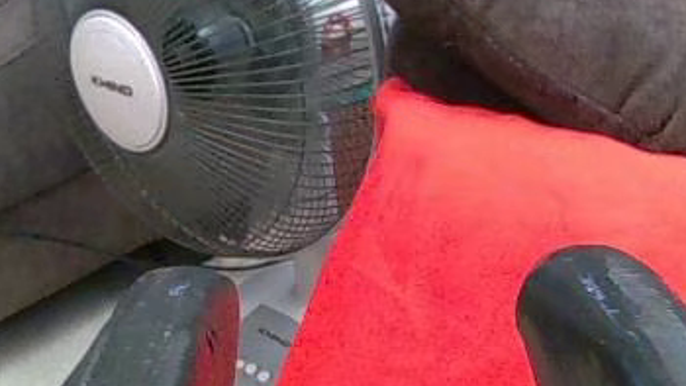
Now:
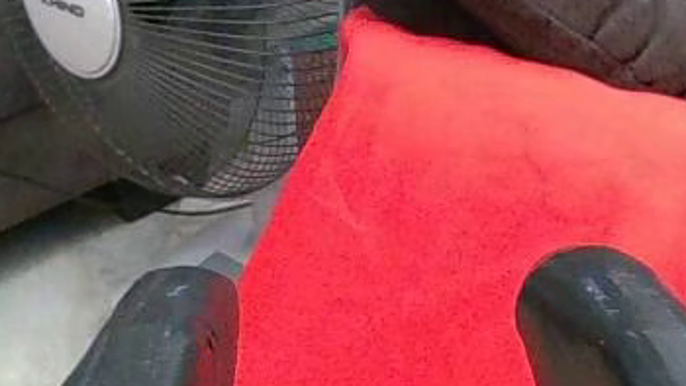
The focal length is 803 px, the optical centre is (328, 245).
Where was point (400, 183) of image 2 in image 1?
[441, 254]
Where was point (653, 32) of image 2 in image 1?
[676, 106]
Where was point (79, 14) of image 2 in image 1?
[127, 94]
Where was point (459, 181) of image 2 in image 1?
[497, 252]
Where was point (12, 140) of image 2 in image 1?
[64, 206]
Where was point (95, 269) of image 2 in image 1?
hidden
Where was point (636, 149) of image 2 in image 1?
[665, 220]
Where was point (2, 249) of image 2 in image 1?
[55, 309]
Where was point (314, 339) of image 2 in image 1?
out of view
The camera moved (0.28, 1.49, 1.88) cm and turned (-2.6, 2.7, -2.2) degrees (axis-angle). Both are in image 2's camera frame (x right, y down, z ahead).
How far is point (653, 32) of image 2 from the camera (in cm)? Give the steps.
Match in image 1: (676, 106)
Lens distortion: small
Corrected for the turn = (676, 106) rotated by (2.6, -2.7, 2.2) degrees = (640, 84)
Disparity in y = 84 - 32 = 52 px
Pixels from centre = 84 - 245 = -161 px
Depth = (focal length · move down - pixels from centre · move ahead) / disparity = (803 · 1.49 - (-161) · 1.88) / 52 = (1196.47 - (-302.68)) / 52 = 1499.15 / 52 = 28.8 cm
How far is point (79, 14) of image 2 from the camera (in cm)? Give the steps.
Match in image 1: (127, 94)
Lens distortion: small
Corrected for the turn = (127, 94) rotated by (2.6, -2.7, 2.2) degrees = (91, 45)
Disparity in y = 45 - 14 = 31 px
Pixels from centre = 45 - 245 = -200 px
Depth = (focal length · move down - pixels from centre · move ahead) / disparity = (803 · 1.49 - (-200) · 1.88) / 31 = (1196.47 - (-376)) / 31 = 1572.47 / 31 = 50.7 cm
